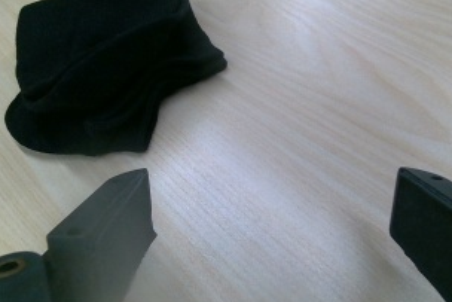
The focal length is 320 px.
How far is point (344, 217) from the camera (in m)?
0.121
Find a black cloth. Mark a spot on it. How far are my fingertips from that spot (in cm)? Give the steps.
Where the fingertips would meet: at (268, 185), depth ≈ 11.2 cm
Black cloth: at (115, 48), depth ≈ 11.9 cm
Ahead = object depth − fingertip depth = 11.9 − 11.2 = 0.7 cm
Right of the fingertips ≈ -5.6 cm
Down from the fingertips ≈ -5.0 cm
Total distance = √(ahead² + right² + down²) = √(0.7² + (-5.6)² + (-5.0)²) = 7.5 cm
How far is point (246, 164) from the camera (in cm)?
13.4
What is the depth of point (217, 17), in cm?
18.4
